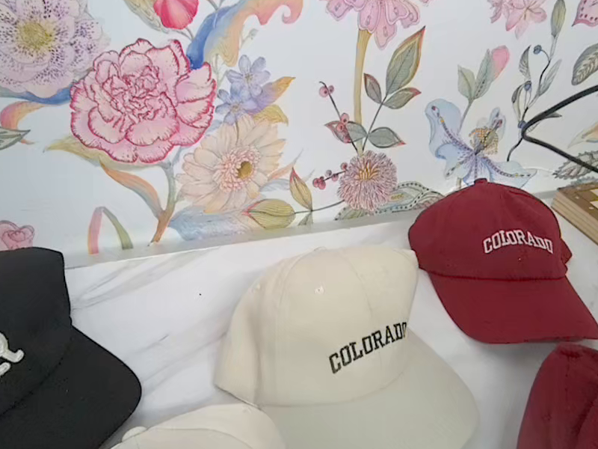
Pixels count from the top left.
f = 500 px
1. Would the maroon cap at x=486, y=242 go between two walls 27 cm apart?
yes
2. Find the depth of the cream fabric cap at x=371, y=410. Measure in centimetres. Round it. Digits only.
42
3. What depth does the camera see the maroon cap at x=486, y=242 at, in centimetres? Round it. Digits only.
55
